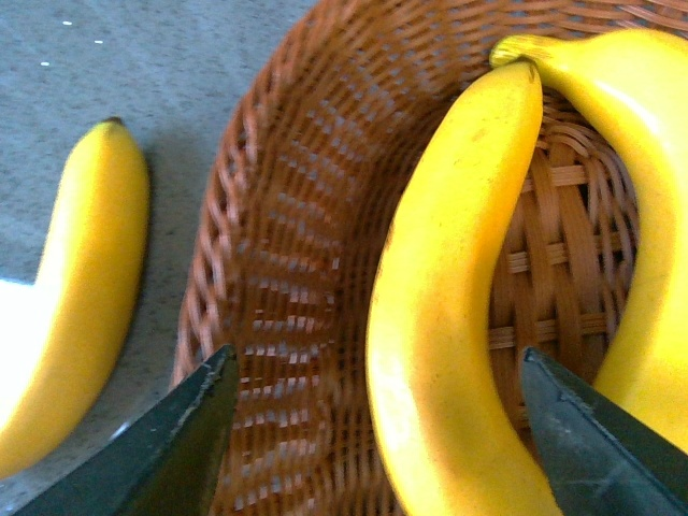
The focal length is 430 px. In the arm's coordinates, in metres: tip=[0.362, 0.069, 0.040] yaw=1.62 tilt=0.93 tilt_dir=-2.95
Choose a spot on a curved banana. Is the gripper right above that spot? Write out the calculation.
Curved banana: at (455, 457)
Spot straight below the gripper: (388, 376)
Gap right in the image: about 0.018 m
Gap up in the image: about -0.022 m
Image right, in the arm's axes = (cos(yaw), sin(yaw)) = (cos(1.62), sin(1.62)) = (-0.049, 0.999)
Image up, in the arm's axes = (-sin(yaw), cos(yaw)) = (-0.999, -0.049)
Move = gap right * image right + gap up * image up = 0.018 * (-0.049, 0.999) + (-0.022) * (-0.999, -0.049) = (0.021, 0.019) m
New position = tip + move = (0.362, 0.069) + (0.021, 0.019) = (0.383, 0.088) m
Distance to move = sqrt(0.021^2 + 0.019^2) = 0.028 m
Lined up (within 0.02 m)? 0.028 >= 0.02, so no
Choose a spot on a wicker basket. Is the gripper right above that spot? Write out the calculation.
Wicker basket: at (330, 129)
Spot straight below the gripper: (388, 376)
Gap right in the image: about -0.021 m
Gap up in the image: about 0.099 m
Image right, in the arm's axes = (cos(yaw), sin(yaw)) = (cos(1.62), sin(1.62)) = (-0.049, 0.999)
Image up, in the arm's axes = (-sin(yaw), cos(yaw)) = (-0.999, -0.049)
Move = gap right * image right + gap up * image up = -0.021 * (-0.049, 0.999) + 0.099 * (-0.999, -0.049) = (-0.098, -0.026) m
New position = tip + move = (0.362, 0.069) + (-0.098, -0.026) = (0.264, 0.043) m
Distance to move = sqrt((-0.098)^2 + (-0.026)^2) = 0.101 m
Lined up (within 0.02 m)? 0.101 >= 0.02, so no
